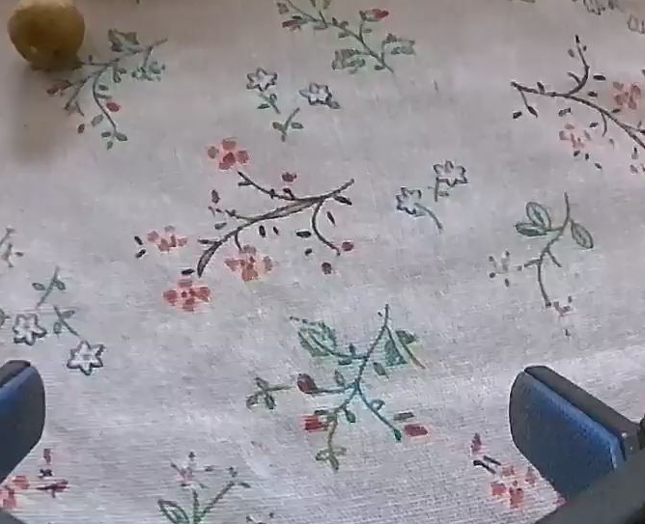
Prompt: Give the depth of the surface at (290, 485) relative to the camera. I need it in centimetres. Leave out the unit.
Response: 16.5

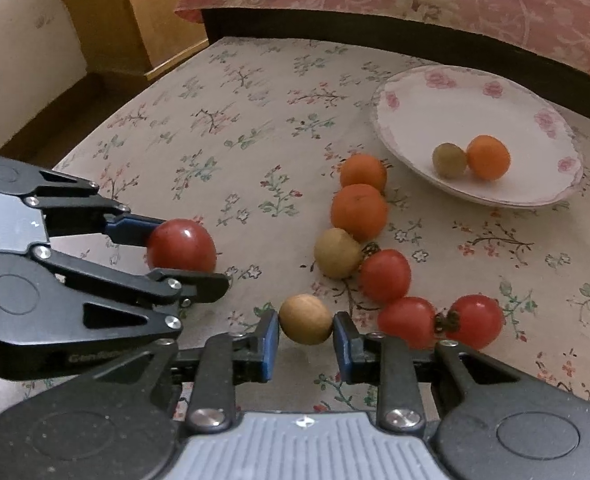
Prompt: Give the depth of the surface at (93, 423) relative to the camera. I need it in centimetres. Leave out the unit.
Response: 4.9

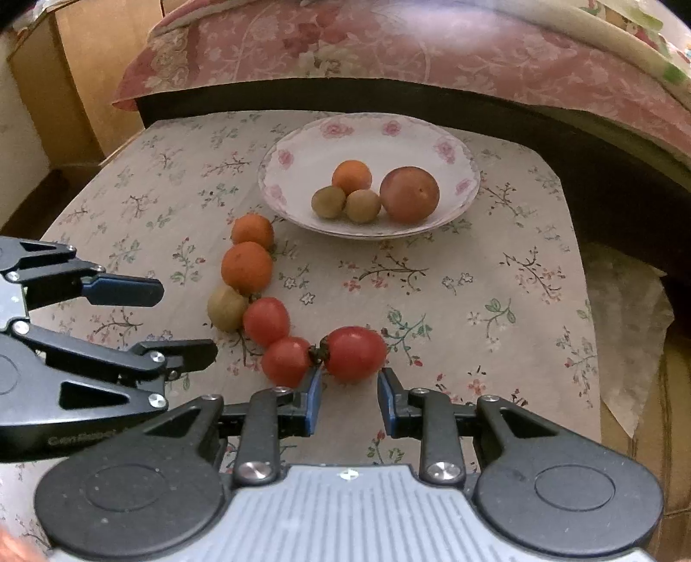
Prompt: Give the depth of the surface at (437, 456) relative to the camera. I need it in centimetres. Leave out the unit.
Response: 6.0

